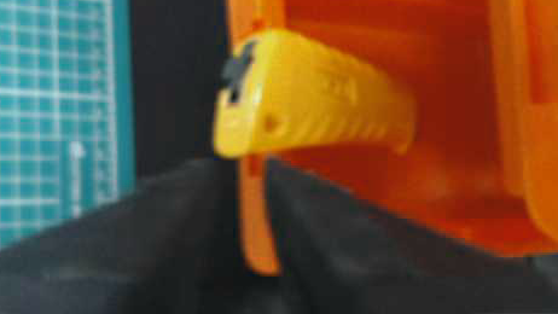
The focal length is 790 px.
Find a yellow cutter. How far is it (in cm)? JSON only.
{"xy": [312, 108], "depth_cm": 22.6}
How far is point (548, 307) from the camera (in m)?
0.085
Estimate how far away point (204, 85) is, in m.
0.403
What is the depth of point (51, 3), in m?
0.354
